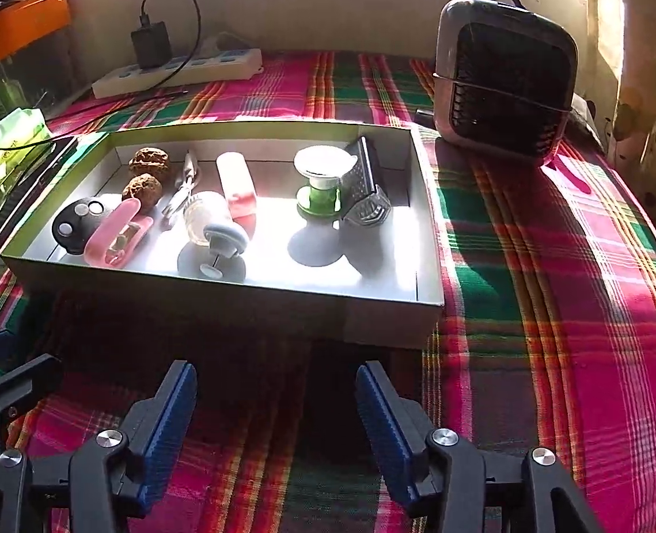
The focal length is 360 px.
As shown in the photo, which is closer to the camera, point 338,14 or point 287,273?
point 287,273

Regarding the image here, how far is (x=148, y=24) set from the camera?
14.47 inches

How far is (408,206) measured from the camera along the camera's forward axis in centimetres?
22.2

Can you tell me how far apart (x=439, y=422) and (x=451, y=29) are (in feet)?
0.85

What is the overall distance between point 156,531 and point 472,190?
0.909 feet

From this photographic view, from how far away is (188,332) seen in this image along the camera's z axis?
16.1 cm

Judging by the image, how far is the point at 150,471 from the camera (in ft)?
0.21

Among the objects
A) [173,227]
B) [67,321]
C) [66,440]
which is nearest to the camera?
[66,440]

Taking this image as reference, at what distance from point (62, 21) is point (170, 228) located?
531mm

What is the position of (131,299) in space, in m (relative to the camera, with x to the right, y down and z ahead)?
(-0.098, 0.016, 0.157)

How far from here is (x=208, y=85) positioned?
1.269 ft

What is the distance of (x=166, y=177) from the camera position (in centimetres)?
23.4

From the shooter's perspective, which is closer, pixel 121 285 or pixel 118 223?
pixel 121 285

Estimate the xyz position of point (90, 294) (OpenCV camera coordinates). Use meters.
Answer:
(-0.126, 0.015, 0.159)

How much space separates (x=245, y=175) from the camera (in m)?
0.21

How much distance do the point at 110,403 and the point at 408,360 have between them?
0.14 m

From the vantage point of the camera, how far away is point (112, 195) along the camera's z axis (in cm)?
23.1

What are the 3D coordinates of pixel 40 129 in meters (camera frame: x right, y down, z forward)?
(-0.330, -0.170, 0.292)

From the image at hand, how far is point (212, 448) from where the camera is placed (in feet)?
0.41

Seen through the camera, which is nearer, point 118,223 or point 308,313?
point 308,313

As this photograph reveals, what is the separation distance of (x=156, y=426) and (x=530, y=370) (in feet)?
0.54

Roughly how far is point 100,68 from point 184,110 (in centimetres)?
35.8

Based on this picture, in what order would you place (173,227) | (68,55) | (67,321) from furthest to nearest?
(68,55), (173,227), (67,321)
